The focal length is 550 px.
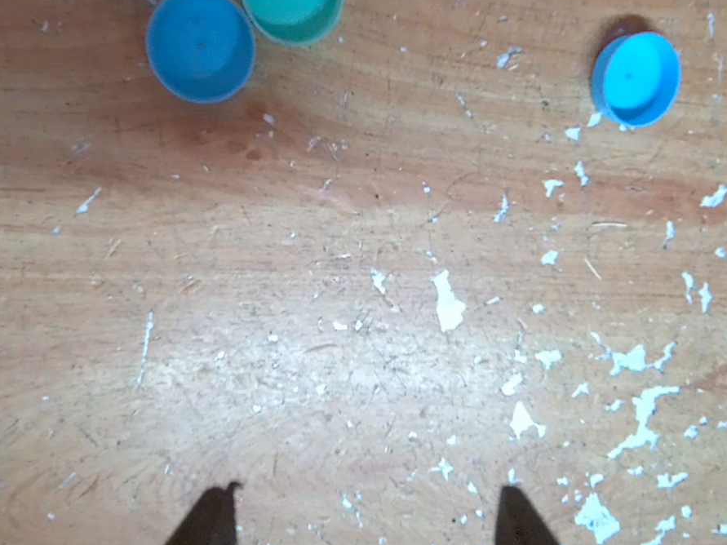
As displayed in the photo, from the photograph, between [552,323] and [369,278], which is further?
[552,323]

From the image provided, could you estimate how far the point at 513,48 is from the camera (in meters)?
0.158

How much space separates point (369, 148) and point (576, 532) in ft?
0.540

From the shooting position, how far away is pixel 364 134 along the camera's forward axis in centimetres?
15.7

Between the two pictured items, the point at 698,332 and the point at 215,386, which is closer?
the point at 215,386

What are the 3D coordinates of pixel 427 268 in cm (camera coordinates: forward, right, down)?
(17.5, 2.0, -0.2)

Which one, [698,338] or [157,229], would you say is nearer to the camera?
[157,229]

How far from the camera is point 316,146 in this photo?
155 mm

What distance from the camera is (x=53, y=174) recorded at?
14.2 cm

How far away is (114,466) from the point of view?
173mm

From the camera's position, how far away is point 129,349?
0.532ft

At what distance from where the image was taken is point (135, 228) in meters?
0.151

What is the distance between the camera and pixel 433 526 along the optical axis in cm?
20.8

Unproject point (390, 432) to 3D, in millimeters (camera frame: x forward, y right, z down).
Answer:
(191, 9, 49)

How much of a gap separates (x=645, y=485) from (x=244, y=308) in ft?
0.561

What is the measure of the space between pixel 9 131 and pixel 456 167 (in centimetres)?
12.3

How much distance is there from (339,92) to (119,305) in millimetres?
84

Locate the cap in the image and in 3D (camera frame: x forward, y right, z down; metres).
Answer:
(635,79), at (0.168, 0.085, -0.057)
